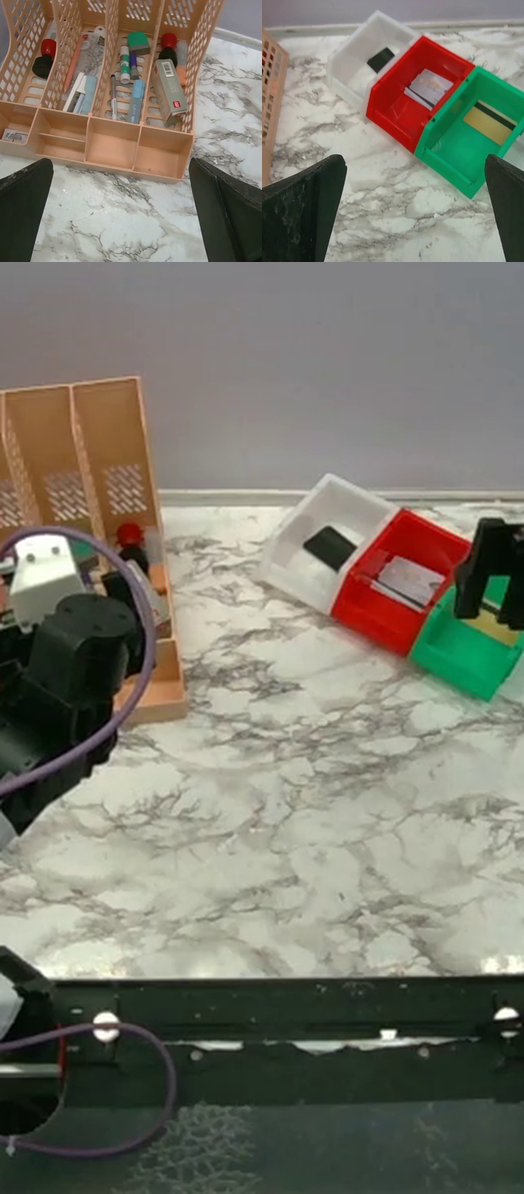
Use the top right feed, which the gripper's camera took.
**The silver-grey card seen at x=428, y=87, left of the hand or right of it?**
Right

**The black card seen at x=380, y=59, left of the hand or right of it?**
Left

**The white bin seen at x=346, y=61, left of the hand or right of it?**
Left

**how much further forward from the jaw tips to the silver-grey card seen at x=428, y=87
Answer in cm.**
Approximately 29.8 cm

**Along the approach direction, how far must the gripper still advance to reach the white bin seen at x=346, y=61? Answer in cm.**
Approximately 34.2 cm

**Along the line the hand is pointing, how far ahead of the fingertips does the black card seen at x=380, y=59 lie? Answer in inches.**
Approximately 15.0 in

